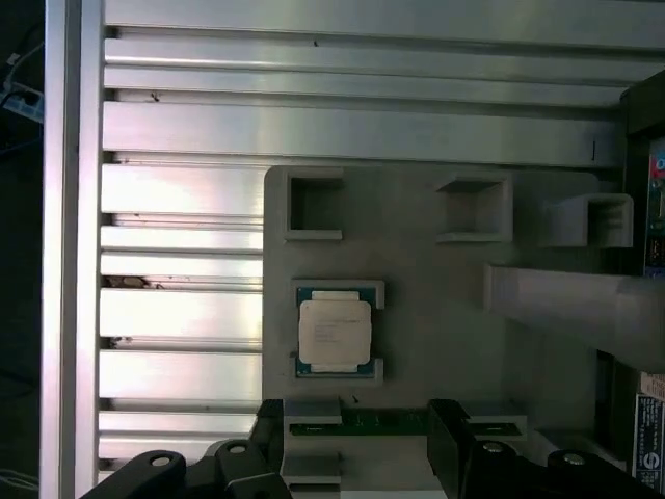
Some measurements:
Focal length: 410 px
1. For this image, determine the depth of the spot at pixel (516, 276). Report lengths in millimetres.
Approx. 223 millimetres.
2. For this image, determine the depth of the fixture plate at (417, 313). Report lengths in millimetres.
Approx. 262 millimetres.
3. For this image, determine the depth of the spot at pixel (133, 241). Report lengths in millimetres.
Approx. 264 millimetres.
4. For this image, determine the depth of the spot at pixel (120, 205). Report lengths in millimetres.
Approx. 262 millimetres.
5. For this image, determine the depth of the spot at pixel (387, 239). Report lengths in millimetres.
Approx. 260 millimetres.
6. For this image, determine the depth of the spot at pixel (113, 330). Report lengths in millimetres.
Approx. 264 millimetres.
